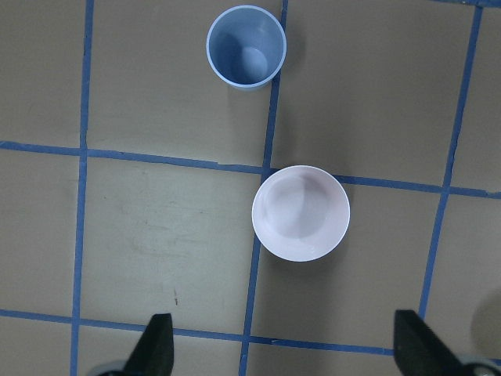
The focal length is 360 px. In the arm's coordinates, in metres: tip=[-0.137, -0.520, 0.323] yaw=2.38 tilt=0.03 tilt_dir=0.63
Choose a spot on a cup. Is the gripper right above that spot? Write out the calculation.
Cup: at (246, 47)
Spot straight below the gripper: (263, 200)
Error right in the picture ~ -0.022 m
Error up in the picture ~ 0.195 m
Picture right, in the arm's axes = (cos(yaw), sin(yaw)) = (cos(2.38), sin(2.38)) = (-0.724, 0.690)
Picture up, in the arm's axes = (-sin(yaw), cos(yaw)) = (-0.690, -0.724)
Move = error right * picture right + error up * picture up = -0.022 * (-0.724, 0.690) + 0.195 * (-0.690, -0.724) = (-0.119, -0.156) m
Target = tip + move = (-0.137, -0.520) + (-0.119, -0.156) = (-0.256, -0.676) m
Length of the move = sqrt((-0.119)**2 + (-0.156)**2) = 0.196 m
Lined up (within 0.02 m)? 0.196 >= 0.02, so no
